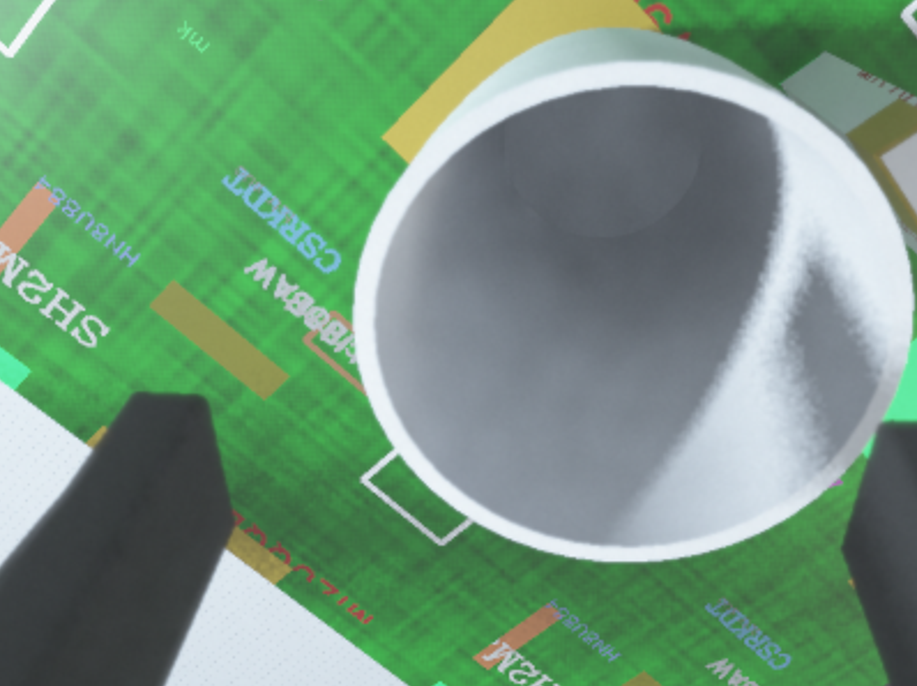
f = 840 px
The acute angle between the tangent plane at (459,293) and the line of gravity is 4°.
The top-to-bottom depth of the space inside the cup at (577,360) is 10.1cm.
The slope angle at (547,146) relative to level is 0°.
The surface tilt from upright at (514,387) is 3°.
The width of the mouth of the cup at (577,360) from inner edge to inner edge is 6.4cm.
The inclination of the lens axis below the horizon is 62°.
